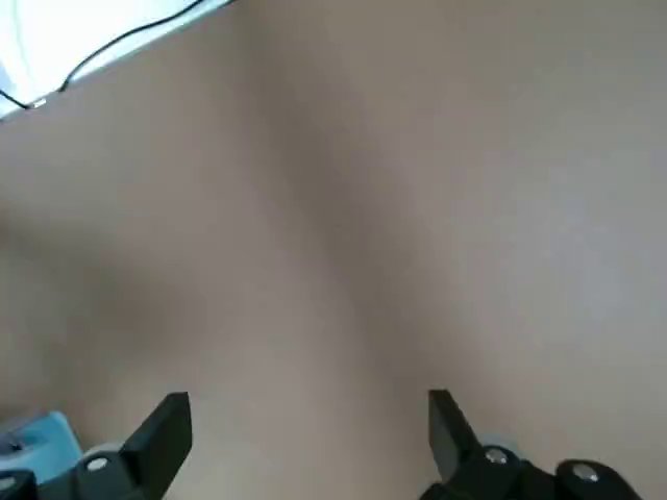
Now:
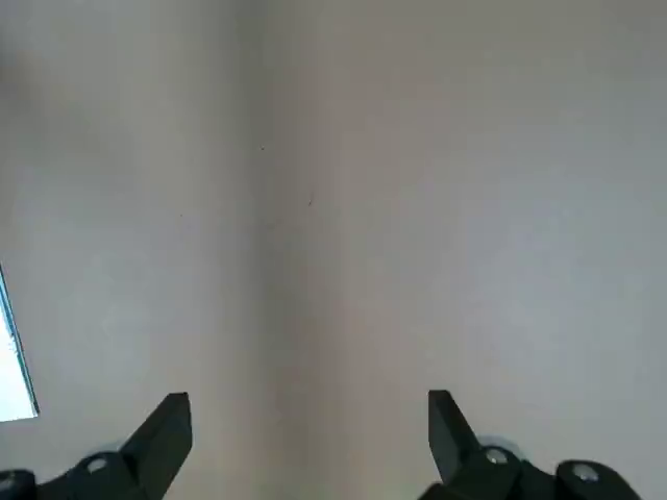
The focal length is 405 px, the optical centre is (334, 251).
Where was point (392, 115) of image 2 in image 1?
[456, 140]
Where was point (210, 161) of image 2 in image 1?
[276, 261]
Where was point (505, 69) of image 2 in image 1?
[559, 48]
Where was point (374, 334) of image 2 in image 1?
[528, 389]
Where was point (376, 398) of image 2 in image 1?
hidden
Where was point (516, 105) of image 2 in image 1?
[586, 80]
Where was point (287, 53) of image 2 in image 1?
[322, 118]
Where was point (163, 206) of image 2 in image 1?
[240, 328]
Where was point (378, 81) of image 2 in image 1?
[429, 111]
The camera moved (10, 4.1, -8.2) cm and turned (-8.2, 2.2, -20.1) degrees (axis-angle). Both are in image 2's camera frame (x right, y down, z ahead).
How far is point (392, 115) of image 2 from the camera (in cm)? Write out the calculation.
Match in image 1: (456, 140)
Lens distortion: small
With the camera's turn undone = (456, 140) rotated by (8.2, -2.2, 20.1) degrees = (486, 126)
Parallax in x = 486 - 392 = 94 px
Pixels from centre = 486 - 334 = 152 px
Depth = (focal length · move right - pixels from centre · move ahead) / parallax = (405 · 10 - 152 · (-8.2)) / 94 = (4050 - (-1246.4)) / 94 = 5296.4 / 94 = 56.3 cm
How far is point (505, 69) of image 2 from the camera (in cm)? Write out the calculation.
Match in image 1: (559, 48)
Lens distortion: small
With the camera's turn undone = (559, 48) rotated by (8.2, -2.2, 20.1) degrees = (622, 72)
Parallax in x = 622 - 505 = 117 px
Pixels from centre = 622 - 334 = 288 px
Depth = (focal length · move right - pixels from centre · move ahead) / parallax = (405 · 10 - 288 · (-8.2)) / 117 = (4050 - (-2361.6)) / 117 = 6411.6 / 117 = 54.8 cm
